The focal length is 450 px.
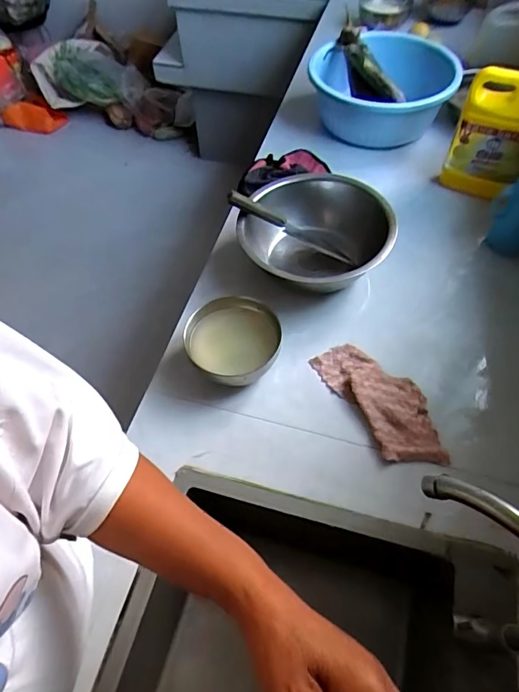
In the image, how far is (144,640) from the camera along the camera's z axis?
0.69 meters

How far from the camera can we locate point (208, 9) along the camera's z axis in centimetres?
144.0

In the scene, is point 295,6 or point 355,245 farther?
point 295,6

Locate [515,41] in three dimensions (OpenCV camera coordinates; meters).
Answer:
(0.574, -0.682, 1.015)

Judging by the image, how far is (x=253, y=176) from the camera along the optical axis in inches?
37.85

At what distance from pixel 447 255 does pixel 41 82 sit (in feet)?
7.12

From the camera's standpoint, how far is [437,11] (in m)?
1.25

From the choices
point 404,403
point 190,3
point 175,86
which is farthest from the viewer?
point 175,86

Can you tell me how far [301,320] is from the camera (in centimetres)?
78.3

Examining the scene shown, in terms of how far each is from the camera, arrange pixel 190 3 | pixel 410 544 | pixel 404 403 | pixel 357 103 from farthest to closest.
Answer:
1. pixel 190 3
2. pixel 357 103
3. pixel 404 403
4. pixel 410 544

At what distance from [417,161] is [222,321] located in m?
0.66

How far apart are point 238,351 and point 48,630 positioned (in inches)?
17.06

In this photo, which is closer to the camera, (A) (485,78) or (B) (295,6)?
(A) (485,78)

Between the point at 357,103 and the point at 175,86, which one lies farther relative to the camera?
the point at 175,86

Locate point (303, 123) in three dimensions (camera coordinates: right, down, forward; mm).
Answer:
(101, -519, 1055)

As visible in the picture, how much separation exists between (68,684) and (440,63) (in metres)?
1.17

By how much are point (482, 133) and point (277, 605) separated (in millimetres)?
851

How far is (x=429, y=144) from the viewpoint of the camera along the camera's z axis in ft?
3.35

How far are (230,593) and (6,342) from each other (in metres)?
0.24

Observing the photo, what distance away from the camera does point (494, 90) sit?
0.77 meters

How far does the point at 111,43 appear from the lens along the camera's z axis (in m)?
2.15

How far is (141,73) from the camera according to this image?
83.71 inches

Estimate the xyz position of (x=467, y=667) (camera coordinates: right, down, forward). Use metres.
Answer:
(0.227, 0.351, 0.495)
